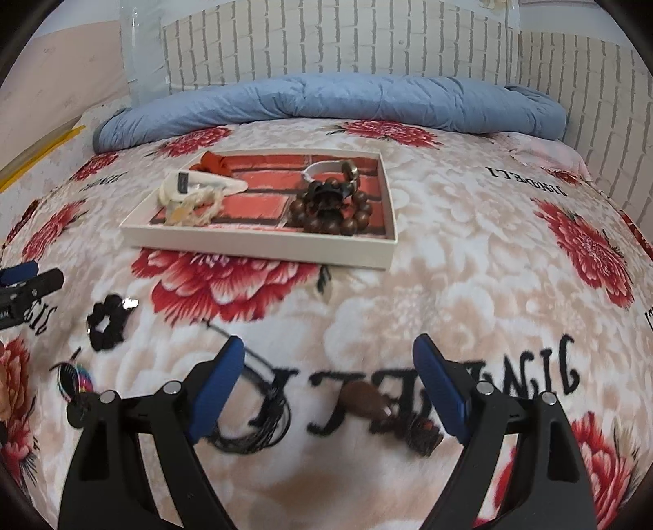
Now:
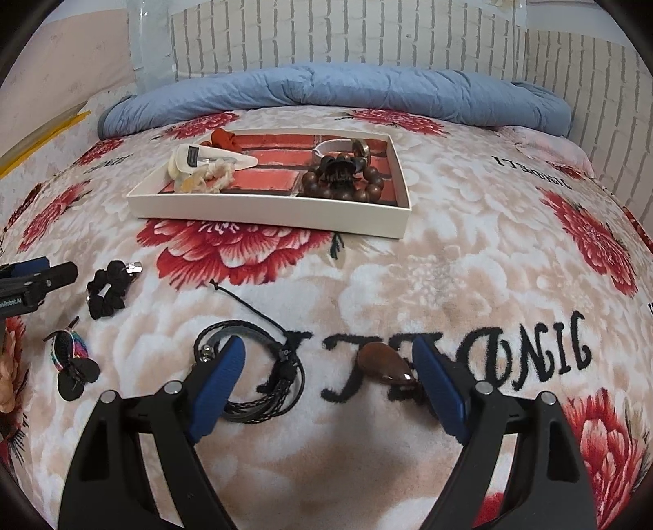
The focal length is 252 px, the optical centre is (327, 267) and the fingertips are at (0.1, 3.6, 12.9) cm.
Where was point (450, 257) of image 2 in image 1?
[437, 287]
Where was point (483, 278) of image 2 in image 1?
[469, 308]
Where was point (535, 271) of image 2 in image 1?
[525, 294]
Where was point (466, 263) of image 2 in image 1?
[453, 293]
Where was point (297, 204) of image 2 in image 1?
[284, 239]
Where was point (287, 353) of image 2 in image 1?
[275, 391]
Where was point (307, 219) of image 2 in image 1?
[294, 252]
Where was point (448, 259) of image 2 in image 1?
[435, 289]
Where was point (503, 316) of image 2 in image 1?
[487, 348]
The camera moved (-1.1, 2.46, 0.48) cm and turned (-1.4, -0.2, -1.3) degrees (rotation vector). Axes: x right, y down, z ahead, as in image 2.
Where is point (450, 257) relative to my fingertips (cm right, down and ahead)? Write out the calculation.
In image 1: (437, 287)
Lens distortion: too large to triangulate
Depth by eye ≈ 20.9 cm
Right of the camera ≈ 11.2 cm
Down from the camera ≈ -0.9 cm
From the fingertips = (right, down, depth) − fingertips = (11.2, -0.9, 20.9) − (0.1, 3.6, 12.9) = (11.1, -4.5, 8.0) cm
Would closing now pinch that exact spot? no
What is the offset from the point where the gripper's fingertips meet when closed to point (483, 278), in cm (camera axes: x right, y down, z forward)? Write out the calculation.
In image 1: (469, 308)
Lens distortion: too large to triangulate
Depth by eye ≈ 18.9 cm
Right of the camera ≈ 13.6 cm
Down from the camera ≈ 1.0 cm
From the fingertips = (right, down, depth) − fingertips = (13.6, 1.0, 18.9) − (0.1, 3.6, 12.9) = (13.5, -2.6, 6.0) cm
Would closing now pinch that exact spot? no
